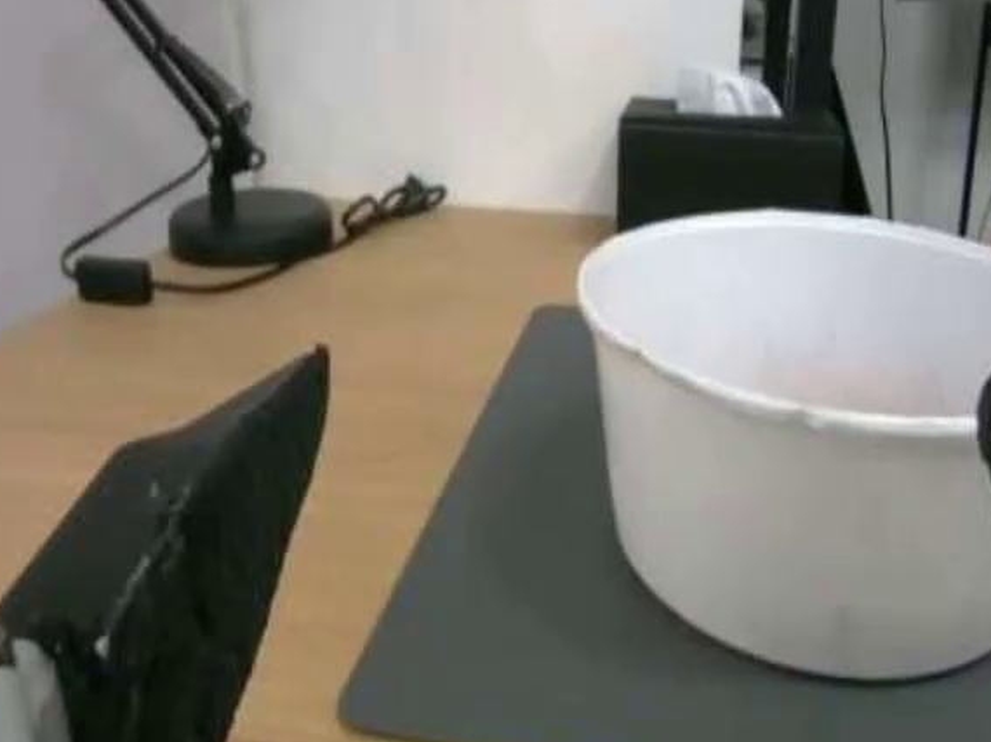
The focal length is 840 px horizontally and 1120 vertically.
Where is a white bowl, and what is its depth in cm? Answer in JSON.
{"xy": [797, 362], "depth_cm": 47.1}
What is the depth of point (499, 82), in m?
0.892
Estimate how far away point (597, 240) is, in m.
0.825
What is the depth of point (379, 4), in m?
0.891
